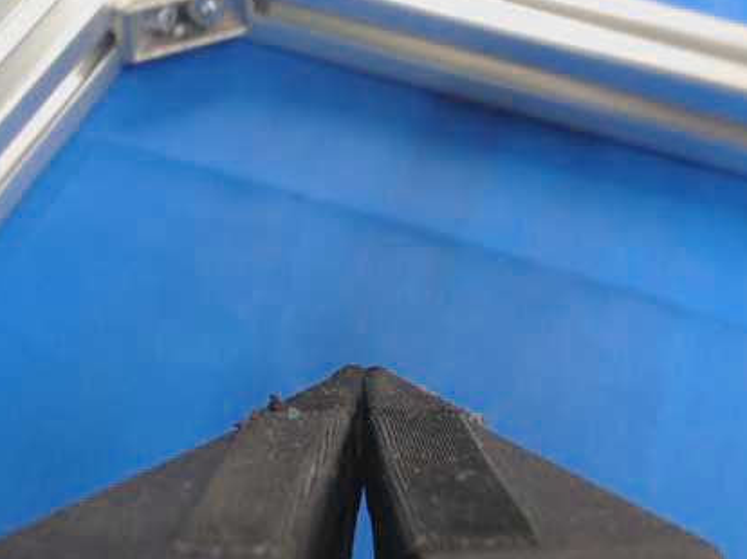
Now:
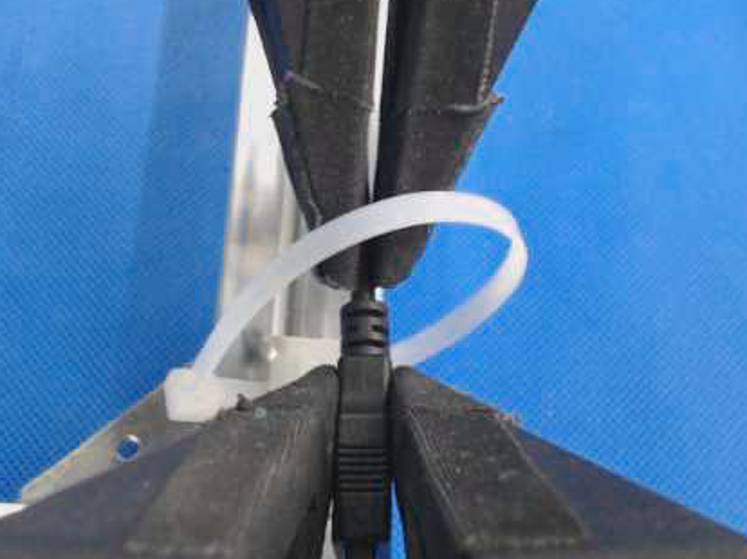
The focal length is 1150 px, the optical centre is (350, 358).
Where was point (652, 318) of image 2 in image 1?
out of view
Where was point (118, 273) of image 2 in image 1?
out of view
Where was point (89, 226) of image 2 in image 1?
out of view
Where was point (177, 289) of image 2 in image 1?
out of view
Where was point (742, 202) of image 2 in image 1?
out of view
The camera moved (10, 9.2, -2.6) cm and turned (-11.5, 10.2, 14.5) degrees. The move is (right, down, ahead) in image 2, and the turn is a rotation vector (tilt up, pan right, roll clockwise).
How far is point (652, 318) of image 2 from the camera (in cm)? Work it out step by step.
In image 1: out of view, so can't triangulate
Depth ≈ 23.9 cm
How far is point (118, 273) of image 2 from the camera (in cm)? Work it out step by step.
In image 1: out of view, so can't triangulate
Depth ≈ 23.4 cm
